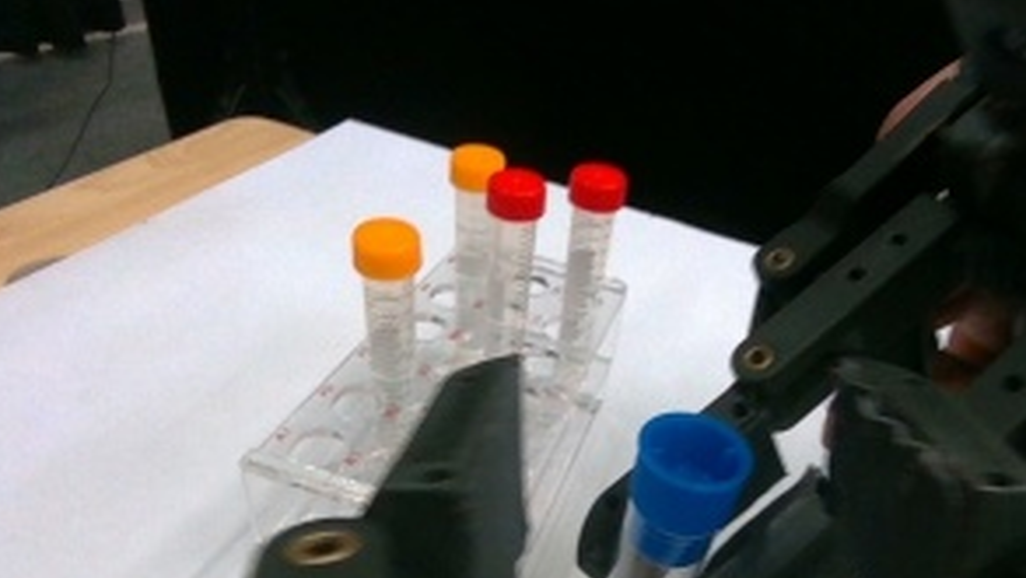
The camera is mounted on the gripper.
Suppose this picture is shown in an ordinary, unmirrored preview. Does the blue cap seen at (695, 460) appear on the right or left side of the orange cap seen at (477, 159)?
Right
If y grows downward from the top of the photo, does the blue cap seen at (695, 460) have a smaller y than the orange cap seen at (477, 159)?
No
If this shot were printed on clear film and looked at from the back, would the orange cap seen at (477, 159) appear on the left or right of the blue cap seen at (695, 460)?
Right
